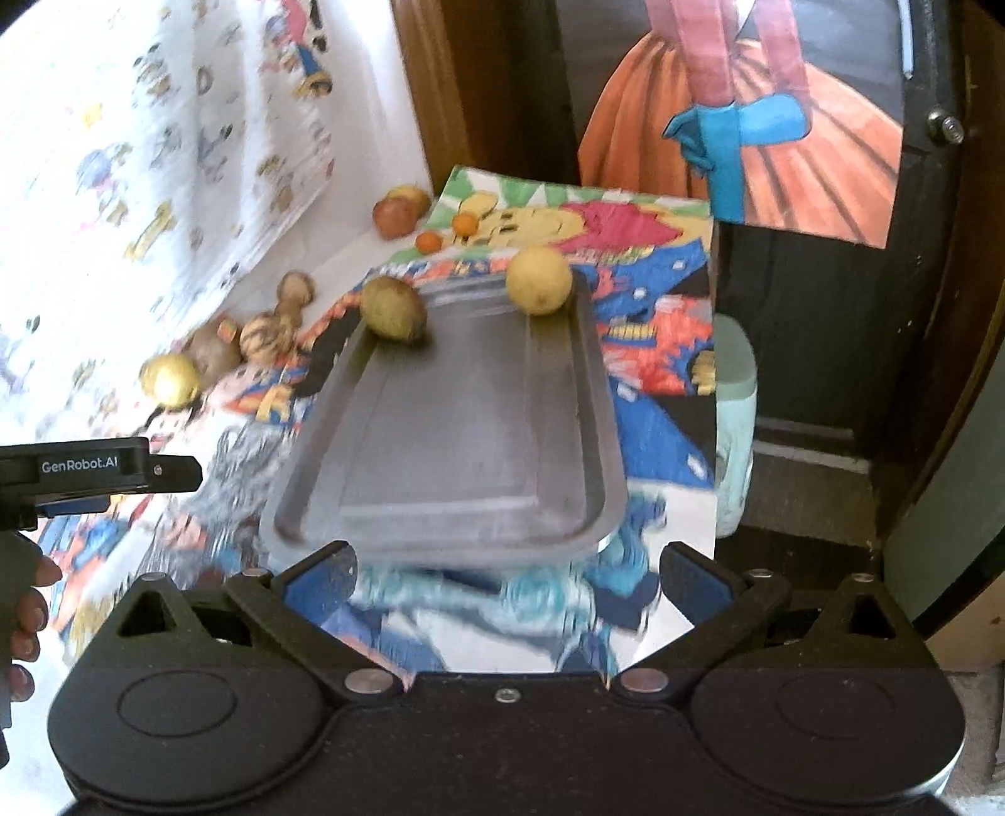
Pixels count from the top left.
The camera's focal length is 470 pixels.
Operator: Any idea how wide the round yellow fruit is? Roughly is fine.
Robot: about 5 centimetres
Operator: Is the greenish-brown mango farther from the camera than the grey metal tray, or is it the other way around?
Robot: the greenish-brown mango
Operator: Between the round yellow fruit and the poster, what's closest to the camera?
Robot: the round yellow fruit
Operator: distance between the greenish-brown mango near (392, 307) and the grey metal tray near (452, 439)? Roughly is fine.
Robot: about 14 centimetres
